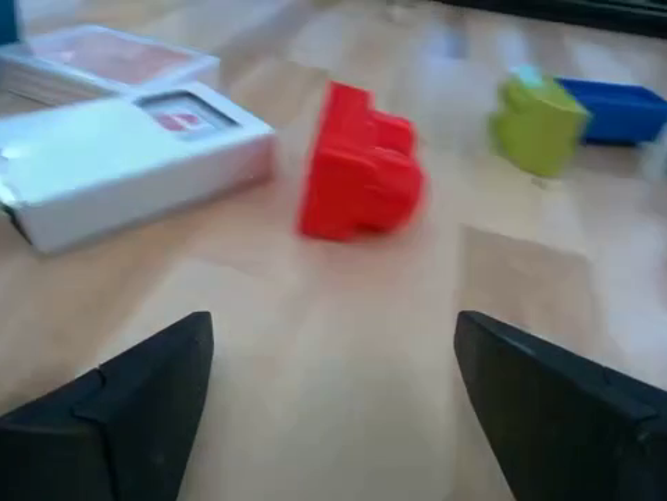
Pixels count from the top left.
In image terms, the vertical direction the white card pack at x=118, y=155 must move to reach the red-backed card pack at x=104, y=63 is up.
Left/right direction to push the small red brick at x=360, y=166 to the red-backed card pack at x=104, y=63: left.
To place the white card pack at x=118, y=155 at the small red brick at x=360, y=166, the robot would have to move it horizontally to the right in the image.
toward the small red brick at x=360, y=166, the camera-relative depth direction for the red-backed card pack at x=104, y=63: closer
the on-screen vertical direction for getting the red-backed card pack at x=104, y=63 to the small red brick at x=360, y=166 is down
